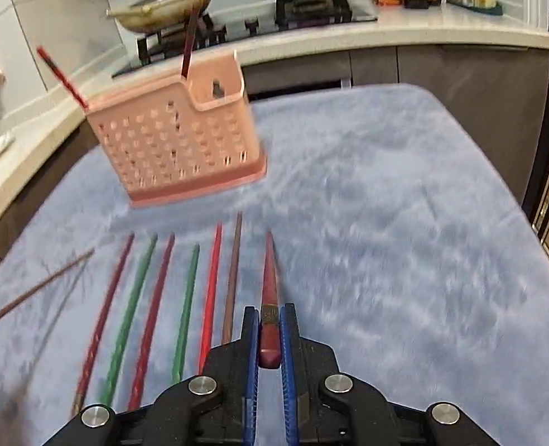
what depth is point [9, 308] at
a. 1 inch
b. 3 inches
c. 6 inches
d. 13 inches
d.
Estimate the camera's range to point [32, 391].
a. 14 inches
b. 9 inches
b.
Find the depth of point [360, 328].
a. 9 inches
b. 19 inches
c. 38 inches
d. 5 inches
a.
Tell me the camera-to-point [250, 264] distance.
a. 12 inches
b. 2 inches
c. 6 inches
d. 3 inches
a.
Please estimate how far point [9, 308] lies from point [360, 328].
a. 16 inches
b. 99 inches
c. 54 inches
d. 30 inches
a.
